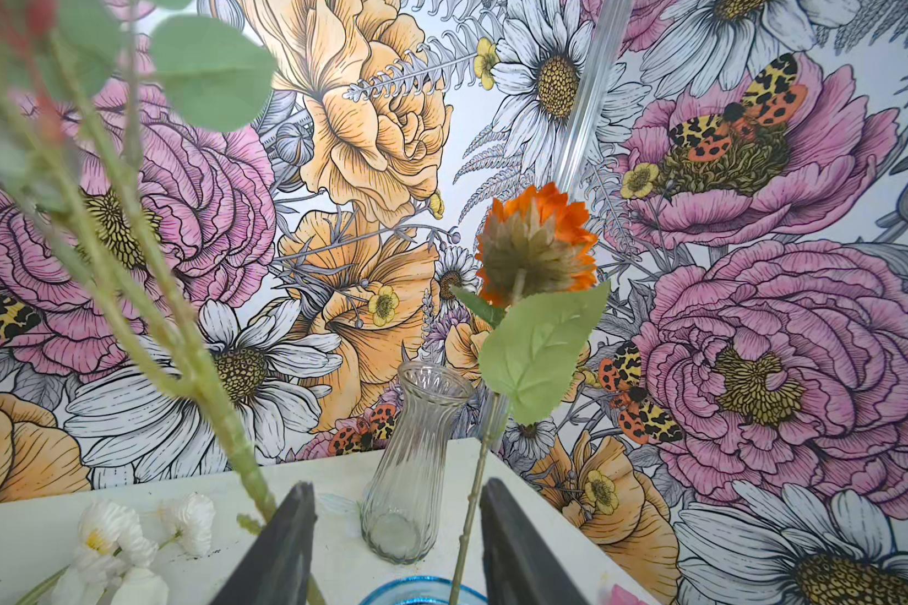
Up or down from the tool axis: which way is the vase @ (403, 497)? It's down in the gripper's frame.
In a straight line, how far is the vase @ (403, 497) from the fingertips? Looks like 16.4 in.
